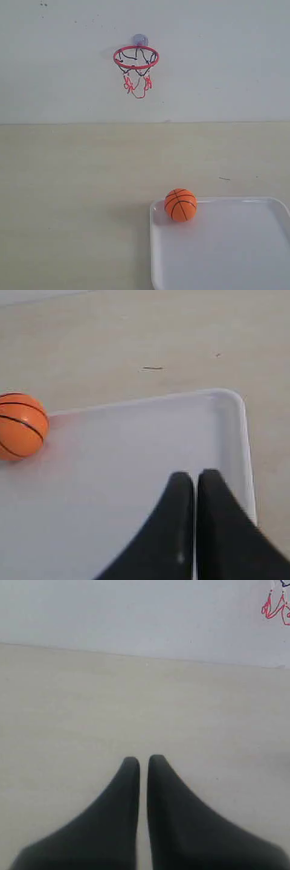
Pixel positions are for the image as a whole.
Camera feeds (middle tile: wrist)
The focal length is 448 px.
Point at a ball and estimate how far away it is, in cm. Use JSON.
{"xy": [12, 426], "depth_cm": 37.2}
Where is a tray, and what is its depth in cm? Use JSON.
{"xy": [87, 531], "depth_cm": 33.2}
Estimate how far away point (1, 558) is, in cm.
33.1
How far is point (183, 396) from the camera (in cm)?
42.4
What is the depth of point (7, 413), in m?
0.373
